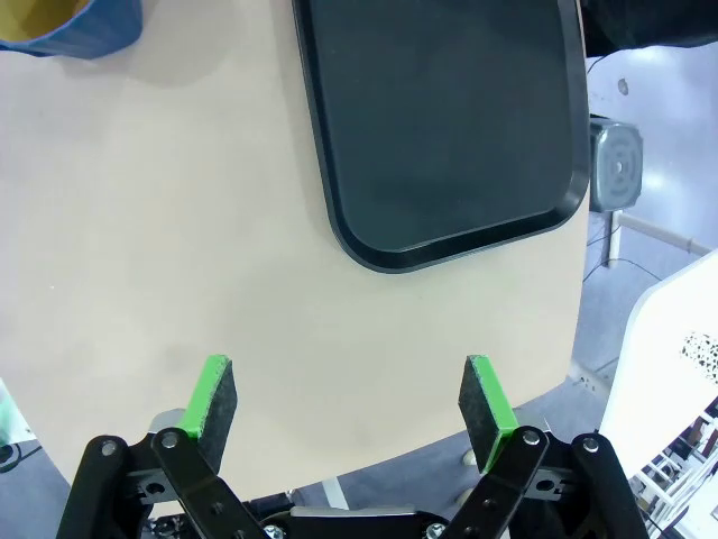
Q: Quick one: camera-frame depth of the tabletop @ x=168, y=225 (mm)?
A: 264 millimeters
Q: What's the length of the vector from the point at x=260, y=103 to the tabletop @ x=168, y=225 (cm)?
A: 10.7 centimeters
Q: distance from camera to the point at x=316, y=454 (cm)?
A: 38.8 centimeters
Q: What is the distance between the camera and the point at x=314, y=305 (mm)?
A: 326 millimeters
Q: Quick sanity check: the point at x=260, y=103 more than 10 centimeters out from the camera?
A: yes
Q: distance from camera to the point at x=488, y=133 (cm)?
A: 31.5 centimeters
